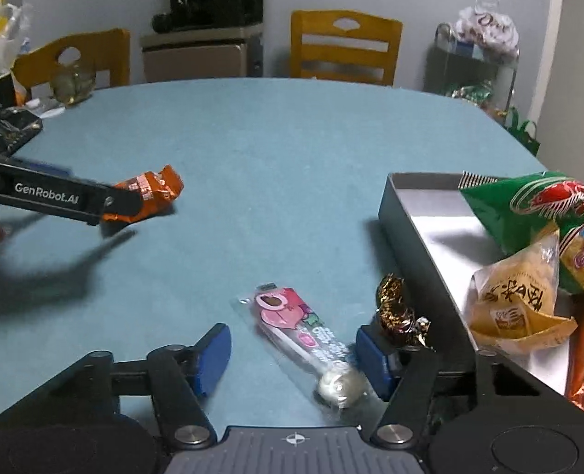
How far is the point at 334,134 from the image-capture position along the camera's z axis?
0.405 m

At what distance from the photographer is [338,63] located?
1.251m

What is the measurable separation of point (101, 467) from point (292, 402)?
4.67 inches

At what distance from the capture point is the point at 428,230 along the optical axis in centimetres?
24.7

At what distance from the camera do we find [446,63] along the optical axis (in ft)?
3.974

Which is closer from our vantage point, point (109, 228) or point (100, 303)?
point (100, 303)

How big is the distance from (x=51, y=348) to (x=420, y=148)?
41.1 centimetres

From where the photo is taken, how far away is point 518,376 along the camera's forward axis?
2.72 inches

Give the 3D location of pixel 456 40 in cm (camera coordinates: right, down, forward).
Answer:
(62.5, -76.2, 105.2)

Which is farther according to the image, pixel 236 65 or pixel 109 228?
pixel 236 65

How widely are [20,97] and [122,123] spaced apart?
21.84 inches

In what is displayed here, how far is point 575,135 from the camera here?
1.569m

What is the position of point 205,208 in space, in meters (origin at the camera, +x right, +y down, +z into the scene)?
(-0.071, -0.023, 0.274)

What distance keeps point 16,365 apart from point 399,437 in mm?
213

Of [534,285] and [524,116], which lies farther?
[524,116]

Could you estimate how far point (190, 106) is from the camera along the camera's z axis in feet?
1.643

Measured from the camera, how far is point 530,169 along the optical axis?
371 millimetres

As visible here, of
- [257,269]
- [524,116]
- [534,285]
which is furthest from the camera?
[524,116]

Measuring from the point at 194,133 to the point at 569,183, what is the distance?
394mm

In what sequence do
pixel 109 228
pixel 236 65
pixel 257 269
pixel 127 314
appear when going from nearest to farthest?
pixel 127 314 < pixel 257 269 < pixel 109 228 < pixel 236 65

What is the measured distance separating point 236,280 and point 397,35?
129.3 centimetres

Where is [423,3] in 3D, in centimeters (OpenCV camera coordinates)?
(56.4, -102.1, 115.9)

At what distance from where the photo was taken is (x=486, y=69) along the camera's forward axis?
121.5 cm
